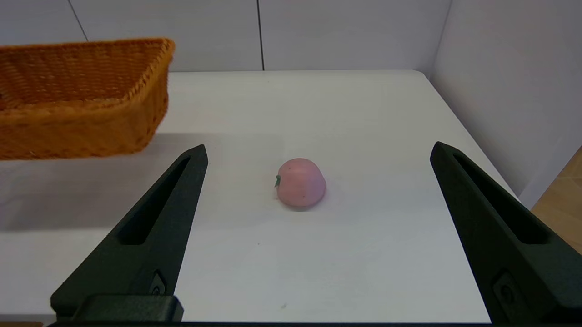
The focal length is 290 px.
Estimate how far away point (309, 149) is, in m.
0.463
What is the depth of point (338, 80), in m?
0.661
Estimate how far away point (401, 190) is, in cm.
38.6
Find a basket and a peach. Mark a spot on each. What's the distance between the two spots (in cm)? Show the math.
Basket: at (81, 100), depth: about 45.1 cm
Peach: at (299, 183), depth: about 33.9 cm
Difference in the image plane: about 35.6 cm
Depth difference = 45.1 - 33.9 = 11.2 cm
Total distance = sqrt(difference in the image plane^2 + depth difference^2) = sqrt(35.6^2 + 11.2^2) = 37.3 cm
